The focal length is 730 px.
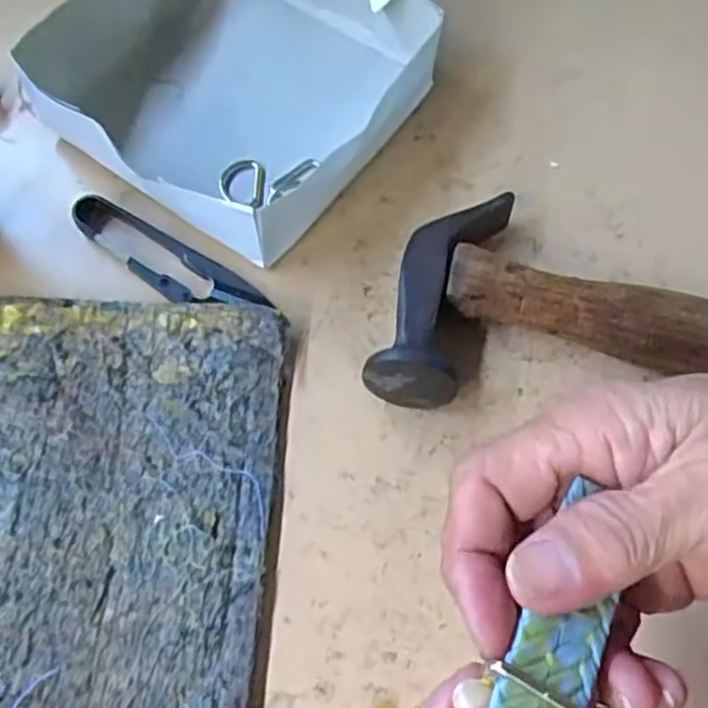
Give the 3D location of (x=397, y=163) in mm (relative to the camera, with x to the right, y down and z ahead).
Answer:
(19, -85, 324)

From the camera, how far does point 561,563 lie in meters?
0.157

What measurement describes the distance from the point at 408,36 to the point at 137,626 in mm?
268

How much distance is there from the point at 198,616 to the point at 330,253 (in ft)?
0.488

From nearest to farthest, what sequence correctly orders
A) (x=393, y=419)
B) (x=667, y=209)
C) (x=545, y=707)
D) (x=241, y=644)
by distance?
(x=545, y=707) < (x=241, y=644) < (x=393, y=419) < (x=667, y=209)

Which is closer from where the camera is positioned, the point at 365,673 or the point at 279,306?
the point at 365,673

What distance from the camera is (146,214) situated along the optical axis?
0.300 meters

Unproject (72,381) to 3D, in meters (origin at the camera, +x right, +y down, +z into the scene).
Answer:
(-0.106, 0.010, 0.274)

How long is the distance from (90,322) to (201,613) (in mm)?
119

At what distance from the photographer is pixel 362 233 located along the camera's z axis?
30.7cm

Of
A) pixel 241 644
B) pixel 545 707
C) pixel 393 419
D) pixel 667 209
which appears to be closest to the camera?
pixel 545 707

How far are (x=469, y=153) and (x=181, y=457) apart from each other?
0.183 metres

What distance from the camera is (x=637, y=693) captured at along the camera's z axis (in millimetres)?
157

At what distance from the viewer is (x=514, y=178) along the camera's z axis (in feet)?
1.046

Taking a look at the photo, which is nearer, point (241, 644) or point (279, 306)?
point (241, 644)

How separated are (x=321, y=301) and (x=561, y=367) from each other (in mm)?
98

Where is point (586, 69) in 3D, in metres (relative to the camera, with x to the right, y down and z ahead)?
(0.112, -0.137, 0.348)

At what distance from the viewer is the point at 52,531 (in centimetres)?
25.0

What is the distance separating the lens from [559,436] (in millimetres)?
170

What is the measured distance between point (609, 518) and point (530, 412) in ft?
0.393

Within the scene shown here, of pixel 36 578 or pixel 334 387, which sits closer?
pixel 36 578

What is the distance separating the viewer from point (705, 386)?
166mm

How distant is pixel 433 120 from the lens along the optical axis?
332mm
